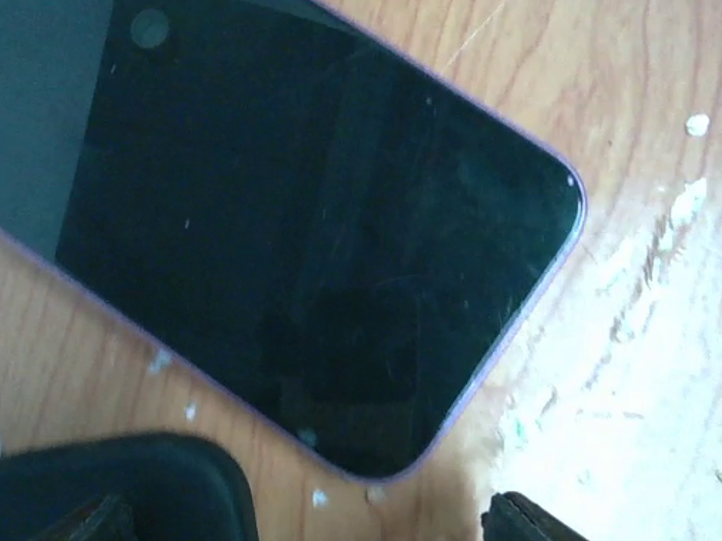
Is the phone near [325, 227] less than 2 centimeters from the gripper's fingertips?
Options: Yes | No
No

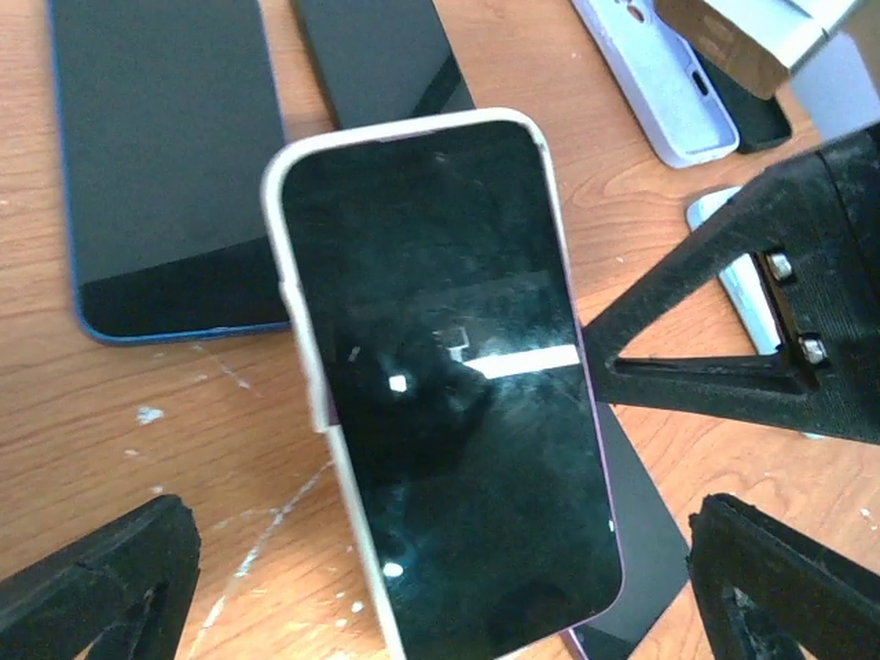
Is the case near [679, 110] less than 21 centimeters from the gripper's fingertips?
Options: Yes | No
No

